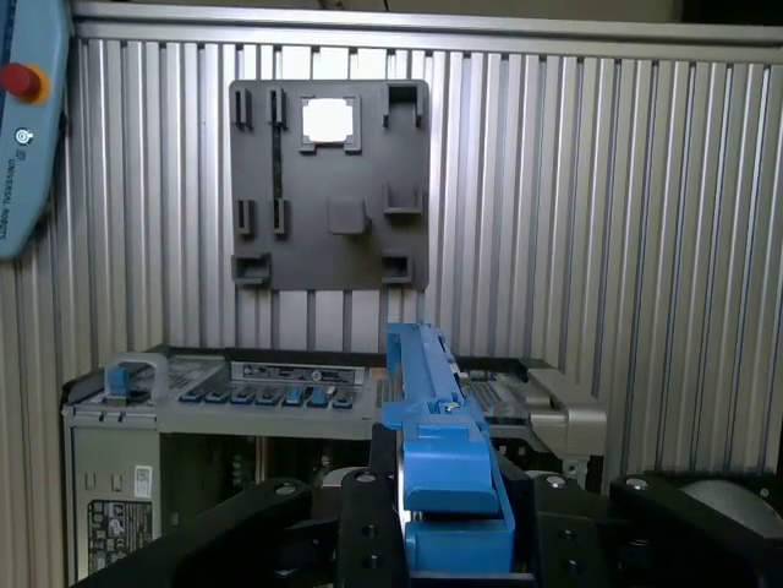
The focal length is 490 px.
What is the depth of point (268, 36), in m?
0.499
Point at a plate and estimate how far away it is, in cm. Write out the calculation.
Position in the image: (332, 262)
Endpoints: (329, 80), (329, 290)
Apparent size = 290 − 80 = 210 px
Physical size ≈ 21.7 cm
Depth = focal length × physical size / apparent size = 490 × 21.7 / 210 = 50.6 cm
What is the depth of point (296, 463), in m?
0.524
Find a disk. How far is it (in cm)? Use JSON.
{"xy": [428, 406], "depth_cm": 14.0}
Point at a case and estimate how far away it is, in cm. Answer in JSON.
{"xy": [124, 491], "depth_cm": 37.3}
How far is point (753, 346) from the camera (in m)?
0.537
